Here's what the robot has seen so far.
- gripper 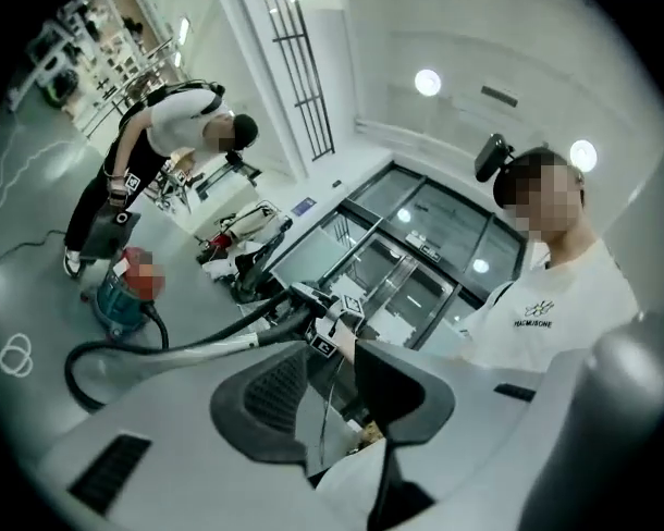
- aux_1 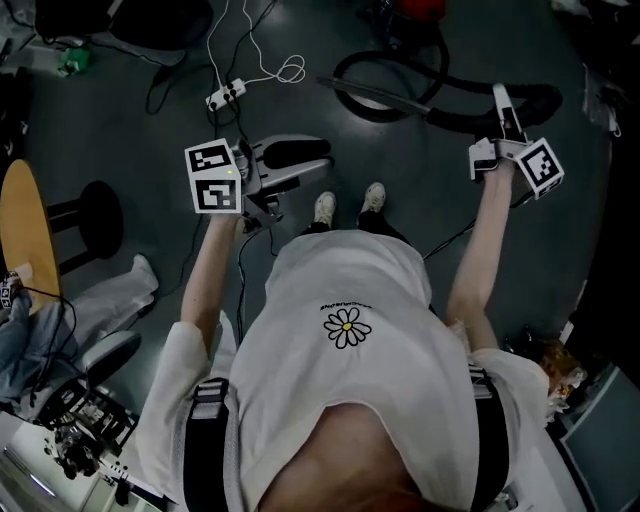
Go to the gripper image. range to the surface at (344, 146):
3.8 m
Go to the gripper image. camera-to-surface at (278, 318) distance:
2.8 m
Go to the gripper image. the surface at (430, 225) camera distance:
2.9 m
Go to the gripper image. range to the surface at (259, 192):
3.6 m
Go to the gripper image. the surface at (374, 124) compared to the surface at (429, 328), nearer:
the surface at (429, 328)
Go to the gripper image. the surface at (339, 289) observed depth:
2.6 m
